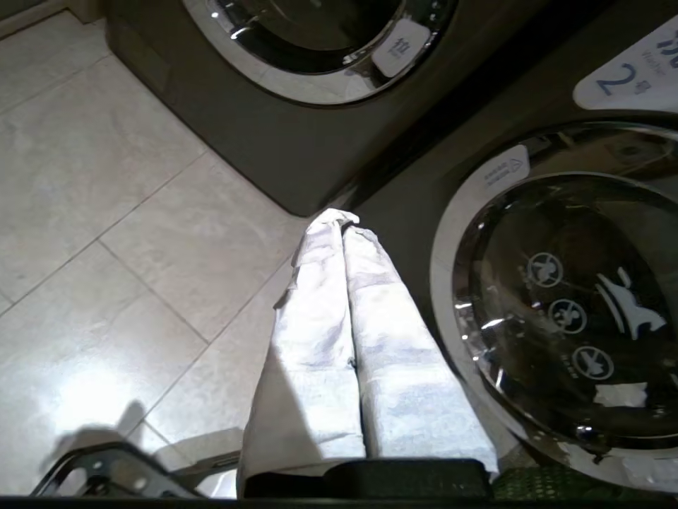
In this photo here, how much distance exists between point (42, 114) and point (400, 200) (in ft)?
2.81

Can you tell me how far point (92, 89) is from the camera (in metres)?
1.11

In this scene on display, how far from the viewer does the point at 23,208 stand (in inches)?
36.97

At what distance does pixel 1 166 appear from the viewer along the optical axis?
3.108ft

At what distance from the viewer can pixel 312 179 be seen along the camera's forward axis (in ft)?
3.56

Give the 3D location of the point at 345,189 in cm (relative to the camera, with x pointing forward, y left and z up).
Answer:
(110.7, -1.1, 15.5)

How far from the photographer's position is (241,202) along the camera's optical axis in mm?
1182

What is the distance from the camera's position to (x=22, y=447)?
806 millimetres

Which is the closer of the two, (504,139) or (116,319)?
(504,139)

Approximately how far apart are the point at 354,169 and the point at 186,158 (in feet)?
1.50

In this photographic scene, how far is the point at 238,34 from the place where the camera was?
2.843ft

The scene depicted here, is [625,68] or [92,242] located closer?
[625,68]

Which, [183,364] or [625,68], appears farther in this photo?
[183,364]

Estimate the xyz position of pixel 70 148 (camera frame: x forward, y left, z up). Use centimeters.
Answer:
(103.4, 63.5, 25.0)

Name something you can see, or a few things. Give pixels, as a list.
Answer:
- door (595, 310)

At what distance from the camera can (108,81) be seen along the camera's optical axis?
1.14m

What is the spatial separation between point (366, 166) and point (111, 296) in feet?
2.05

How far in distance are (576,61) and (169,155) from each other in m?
0.91
